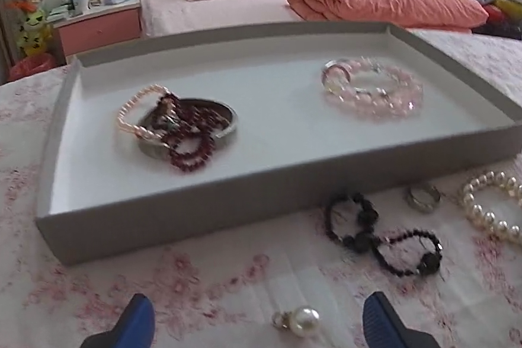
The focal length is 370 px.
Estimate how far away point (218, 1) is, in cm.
147.0
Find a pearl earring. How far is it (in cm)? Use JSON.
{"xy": [302, 321], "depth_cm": 13.7}
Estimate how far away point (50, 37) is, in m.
1.556
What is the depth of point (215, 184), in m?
0.153
